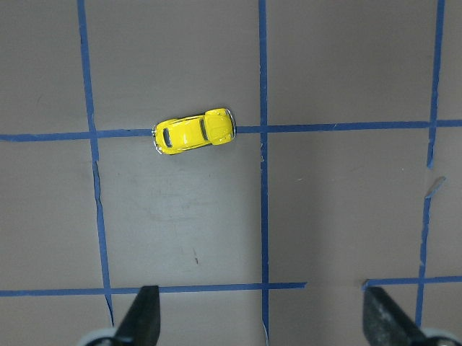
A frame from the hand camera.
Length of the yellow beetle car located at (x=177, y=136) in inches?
4.6

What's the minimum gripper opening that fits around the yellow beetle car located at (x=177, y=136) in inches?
1.7

